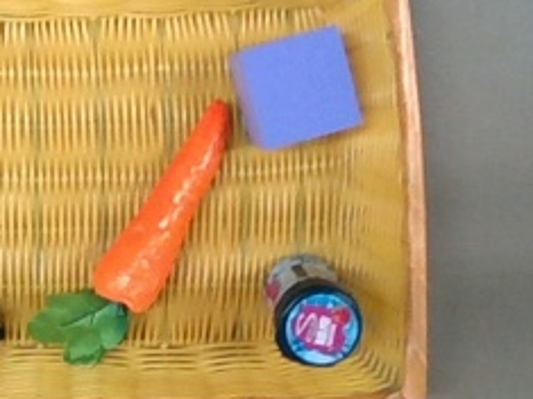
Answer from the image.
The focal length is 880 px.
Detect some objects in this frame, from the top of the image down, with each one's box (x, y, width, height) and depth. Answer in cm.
- purple block: [231, 25, 132, 125]; 50.9 cm
- orange toy carrot: [93, 100, 138, 213]; 53.8 cm
- small round jar: [265, 254, 98, 113]; 49.3 cm

